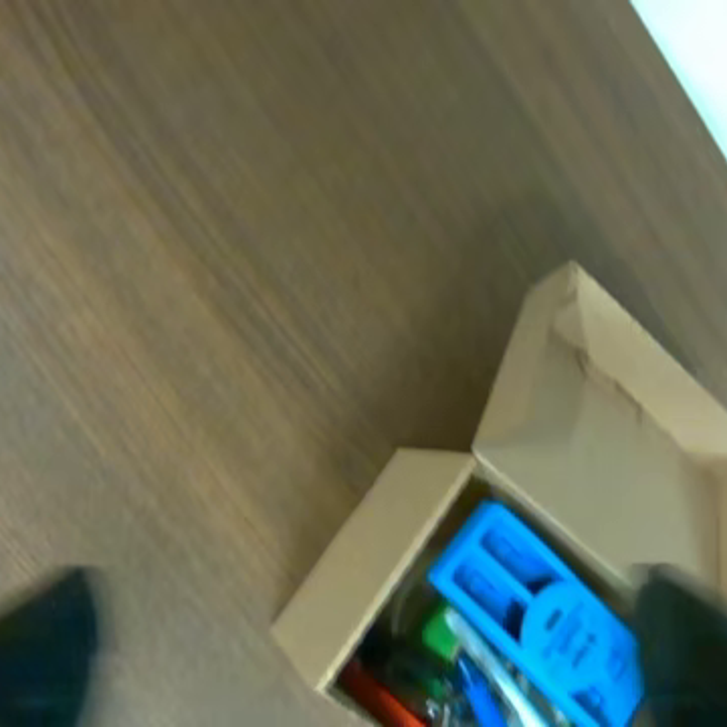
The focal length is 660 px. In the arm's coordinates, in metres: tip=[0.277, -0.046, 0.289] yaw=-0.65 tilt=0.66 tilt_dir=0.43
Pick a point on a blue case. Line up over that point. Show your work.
Blue case: pixel (497, 574)
Going straight down, the gripper lands at: (192, 476)
Gap right in the image: about 0.142 m
Gap up in the image: about -0.045 m
Image right, in the arm's axes = (cos(yaw), sin(yaw)) = (cos(-0.65), sin(-0.65)) = (0.796, -0.605)
Image up, in the arm's axes = (-sin(yaw), cos(yaw)) = (0.605, 0.796)
Move = gap right * image right + gap up * image up = 0.142 * (0.796, -0.605) + (-0.045) * (0.605, 0.796) = (0.086, -0.122) m
Target = tip + move = (0.277, -0.046) + (0.086, -0.122) = (0.363, -0.168) m
Length of the move = sqrt(0.086^2 + (-0.122)^2) = 0.149 m
Lined up already (within 0.02 m)? 0.149 >= 0.02, so no
